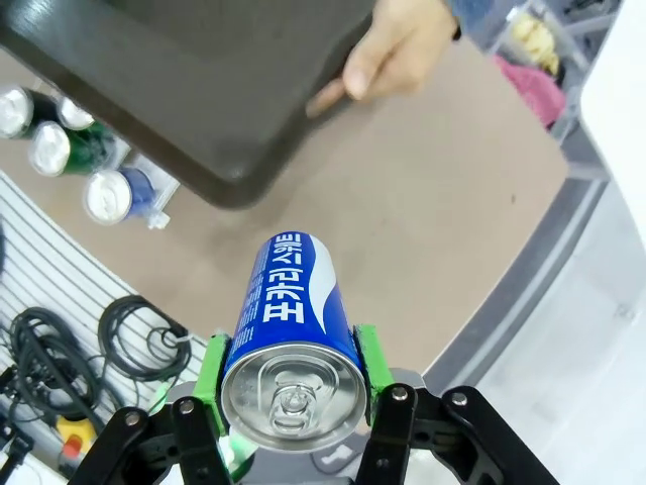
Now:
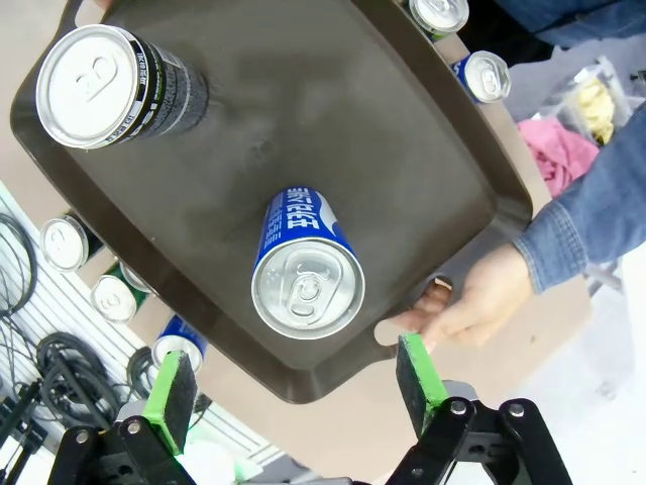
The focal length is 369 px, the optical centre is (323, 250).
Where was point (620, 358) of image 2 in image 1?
[628, 275]
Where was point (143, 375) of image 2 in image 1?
[115, 339]
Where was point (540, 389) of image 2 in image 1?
[555, 330]
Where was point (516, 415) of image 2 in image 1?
on the gripper
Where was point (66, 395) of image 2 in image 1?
[42, 381]
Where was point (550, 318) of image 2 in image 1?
[524, 177]
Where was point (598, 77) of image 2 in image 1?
[527, 12]
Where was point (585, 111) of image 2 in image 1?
[525, 45]
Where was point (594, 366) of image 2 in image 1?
[603, 291]
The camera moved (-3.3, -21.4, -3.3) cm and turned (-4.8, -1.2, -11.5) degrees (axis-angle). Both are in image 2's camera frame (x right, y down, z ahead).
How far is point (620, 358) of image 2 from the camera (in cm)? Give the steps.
Same point in image 1: (628, 275)
Lens distortion: too large to triangulate
Depth by eye: about 121.4 cm
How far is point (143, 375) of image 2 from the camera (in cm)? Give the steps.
Same point in image 1: (115, 339)
Lens distortion: too large to triangulate
Depth by eye: about 64.2 cm
